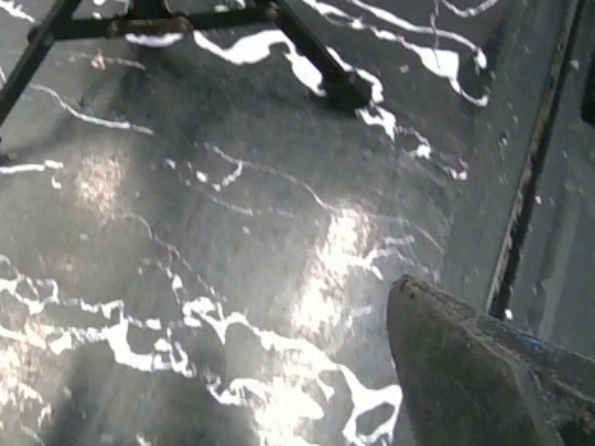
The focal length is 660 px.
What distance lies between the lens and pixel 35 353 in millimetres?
230

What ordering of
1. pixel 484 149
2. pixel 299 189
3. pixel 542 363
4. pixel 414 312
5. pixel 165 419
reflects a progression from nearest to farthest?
pixel 542 363 < pixel 414 312 < pixel 165 419 < pixel 299 189 < pixel 484 149

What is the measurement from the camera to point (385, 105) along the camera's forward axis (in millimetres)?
295

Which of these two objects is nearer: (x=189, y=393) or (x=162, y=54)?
(x=189, y=393)

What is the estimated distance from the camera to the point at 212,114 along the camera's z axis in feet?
0.897

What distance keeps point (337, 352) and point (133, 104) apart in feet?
0.423

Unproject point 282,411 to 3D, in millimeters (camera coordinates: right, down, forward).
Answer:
(-6, 70, 248)

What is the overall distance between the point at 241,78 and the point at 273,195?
0.054 metres

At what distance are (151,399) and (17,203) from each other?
91 millimetres

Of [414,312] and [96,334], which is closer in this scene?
[414,312]

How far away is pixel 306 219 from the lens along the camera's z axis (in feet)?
0.889

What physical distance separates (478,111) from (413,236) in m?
0.069

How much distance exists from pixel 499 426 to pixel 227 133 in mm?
194

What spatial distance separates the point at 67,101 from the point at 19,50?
3.1cm

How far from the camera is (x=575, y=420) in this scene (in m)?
0.081

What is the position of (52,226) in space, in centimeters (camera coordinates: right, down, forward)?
(-9.5, 0.1, 24.4)

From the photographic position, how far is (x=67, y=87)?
0.261m

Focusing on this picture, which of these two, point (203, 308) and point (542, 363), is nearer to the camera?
point (542, 363)

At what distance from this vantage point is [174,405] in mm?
238

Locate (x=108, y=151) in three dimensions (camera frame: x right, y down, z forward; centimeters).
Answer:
(-7.6, -2.9, 25.8)

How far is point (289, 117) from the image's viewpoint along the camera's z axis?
282mm

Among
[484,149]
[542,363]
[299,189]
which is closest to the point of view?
[542,363]

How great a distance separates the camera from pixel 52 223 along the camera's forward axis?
0.244 meters
